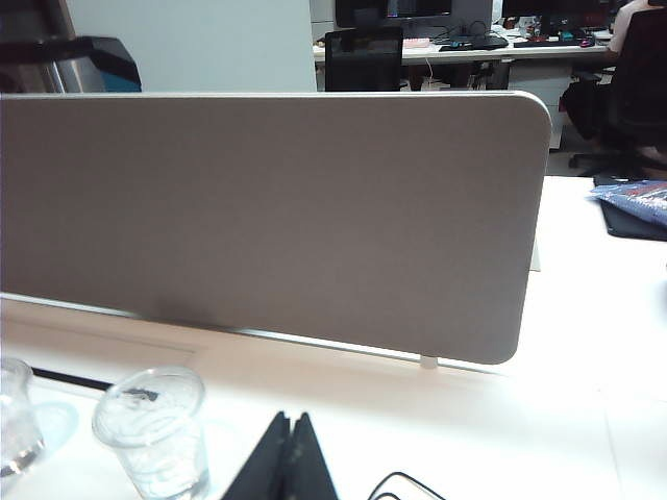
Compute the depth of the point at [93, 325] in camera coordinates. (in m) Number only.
0.737

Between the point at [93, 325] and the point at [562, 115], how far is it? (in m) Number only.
3.518

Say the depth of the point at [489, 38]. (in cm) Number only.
338.0

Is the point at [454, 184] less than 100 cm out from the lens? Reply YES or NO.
YES

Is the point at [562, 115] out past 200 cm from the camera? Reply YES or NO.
YES

